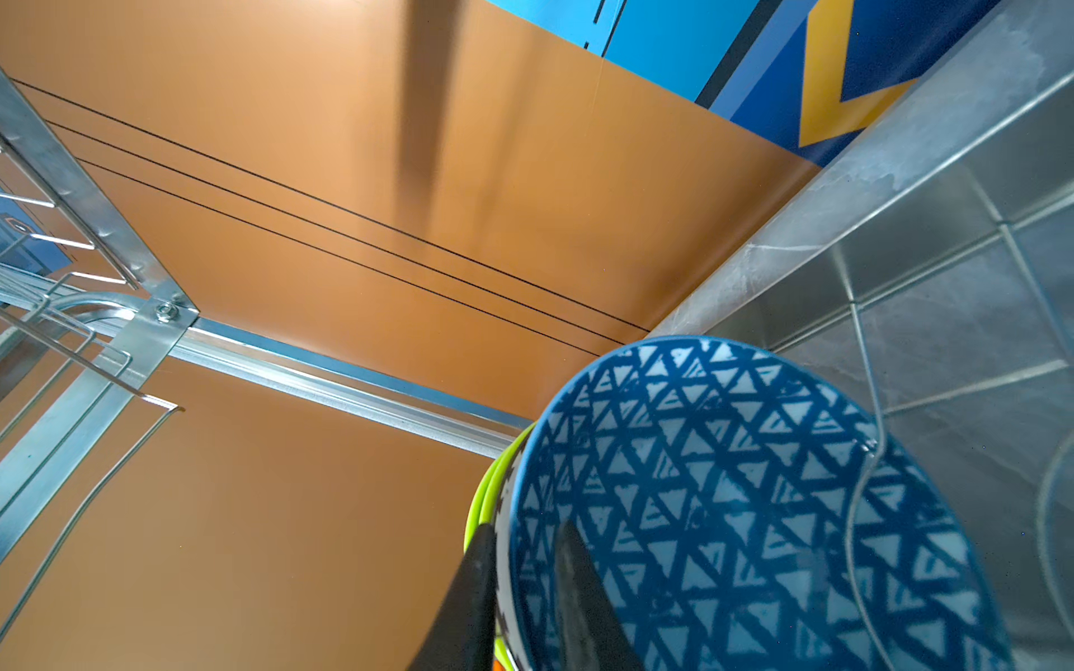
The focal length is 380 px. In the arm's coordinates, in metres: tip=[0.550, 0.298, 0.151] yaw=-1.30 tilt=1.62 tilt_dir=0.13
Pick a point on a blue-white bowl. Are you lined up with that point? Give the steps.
Blue-white bowl: at (725, 493)
Spot straight below the gripper: (528, 542)
Gap right in the picture ≈ 0.010 m
Gap up in the picture ≈ 0.038 m
Picture right, in the arm's axes = (cos(yaw), sin(yaw)) = (cos(-1.30), sin(-1.30)) = (0.267, -0.964)
Picture up, in the arm's axes = (-sin(yaw), cos(yaw)) = (0.964, 0.267)
Move = gap right * picture right + gap up * picture up = 0.010 * (0.267, -0.964) + 0.038 * (0.964, 0.267) = (0.039, 0.001) m
Target = tip + move = (0.550, 0.298) + (0.039, 0.001) = (0.589, 0.299) m
Distance to move = sqrt(0.039^2 + 0.001^2) = 0.039 m
Lined up (within 0.02 m)? 0.039 >= 0.02, so no
